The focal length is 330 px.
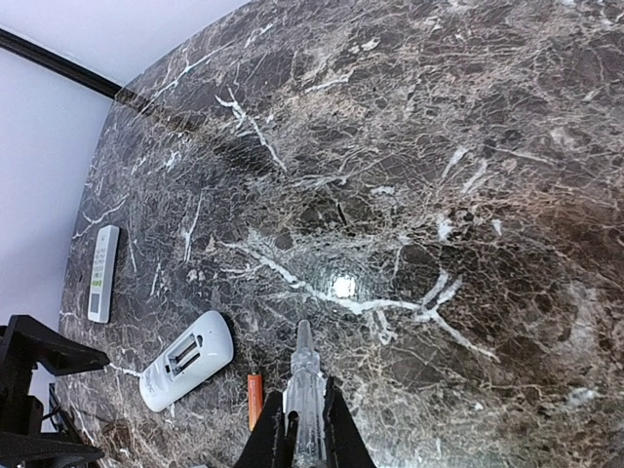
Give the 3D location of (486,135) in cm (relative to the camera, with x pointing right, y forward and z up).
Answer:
(10.8, 17.1, 5.9)

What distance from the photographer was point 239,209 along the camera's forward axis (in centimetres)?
28.1

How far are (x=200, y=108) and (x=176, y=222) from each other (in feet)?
0.470

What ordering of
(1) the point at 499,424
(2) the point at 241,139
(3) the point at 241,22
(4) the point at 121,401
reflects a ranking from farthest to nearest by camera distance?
1. (3) the point at 241,22
2. (4) the point at 121,401
3. (2) the point at 241,139
4. (1) the point at 499,424

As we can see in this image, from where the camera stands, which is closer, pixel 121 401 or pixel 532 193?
pixel 532 193

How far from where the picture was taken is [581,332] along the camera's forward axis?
0.119 meters

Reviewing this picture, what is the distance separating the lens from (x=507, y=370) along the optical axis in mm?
138

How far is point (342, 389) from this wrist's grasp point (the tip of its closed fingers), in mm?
107

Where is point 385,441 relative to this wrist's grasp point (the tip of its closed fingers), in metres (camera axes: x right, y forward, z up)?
(0.047, 0.070, -0.067)

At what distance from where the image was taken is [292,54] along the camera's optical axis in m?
0.293

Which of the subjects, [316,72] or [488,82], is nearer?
[488,82]

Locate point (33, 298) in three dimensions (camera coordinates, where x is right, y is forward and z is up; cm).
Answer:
(-57.5, 54.4, -13.7)

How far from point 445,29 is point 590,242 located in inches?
6.99

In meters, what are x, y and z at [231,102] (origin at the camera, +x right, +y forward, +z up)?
(-0.076, 0.331, 0.140)

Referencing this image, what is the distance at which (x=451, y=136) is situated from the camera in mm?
184

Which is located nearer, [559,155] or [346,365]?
[559,155]

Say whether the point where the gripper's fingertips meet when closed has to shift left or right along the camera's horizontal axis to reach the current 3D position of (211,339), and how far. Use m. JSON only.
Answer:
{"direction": "left", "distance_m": 0.070}

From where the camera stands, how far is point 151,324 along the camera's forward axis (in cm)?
32.7

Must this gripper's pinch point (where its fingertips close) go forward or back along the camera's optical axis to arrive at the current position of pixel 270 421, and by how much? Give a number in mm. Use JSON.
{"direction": "back", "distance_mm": 20}

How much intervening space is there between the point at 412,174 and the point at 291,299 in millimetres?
116

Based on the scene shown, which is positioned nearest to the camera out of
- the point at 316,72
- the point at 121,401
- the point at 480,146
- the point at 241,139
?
the point at 480,146

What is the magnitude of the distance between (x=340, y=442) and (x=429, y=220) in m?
0.145

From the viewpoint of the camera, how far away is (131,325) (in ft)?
1.166

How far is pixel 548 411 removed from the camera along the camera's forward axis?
118 millimetres

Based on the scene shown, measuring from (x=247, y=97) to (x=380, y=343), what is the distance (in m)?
0.263

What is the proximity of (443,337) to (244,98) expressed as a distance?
0.929 feet

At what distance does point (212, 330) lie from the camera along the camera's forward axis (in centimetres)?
24.3
